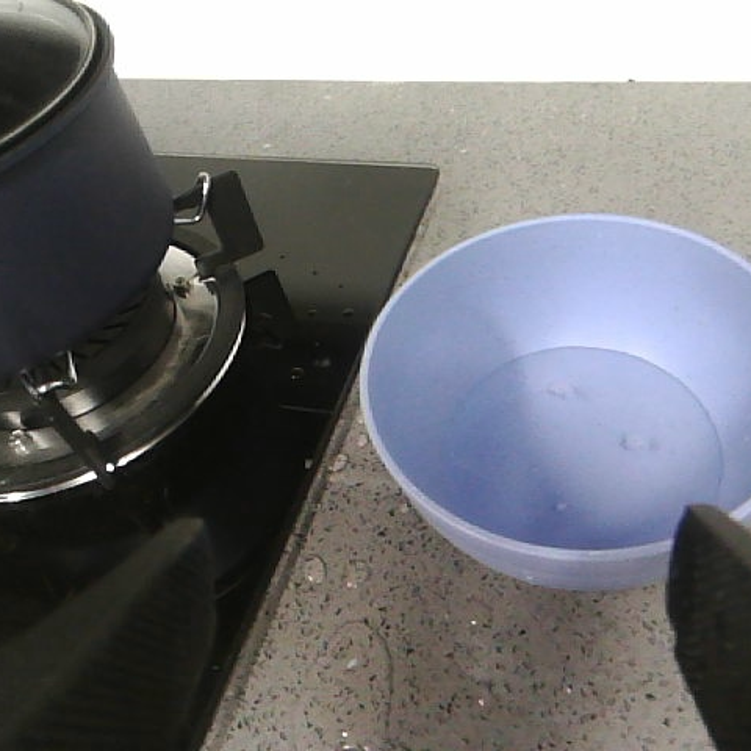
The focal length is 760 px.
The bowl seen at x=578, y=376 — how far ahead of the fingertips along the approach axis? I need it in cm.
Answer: It's 20.6 cm.
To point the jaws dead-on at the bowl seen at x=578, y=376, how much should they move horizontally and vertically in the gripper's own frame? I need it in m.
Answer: Go 0.059 m right and 0.051 m down.
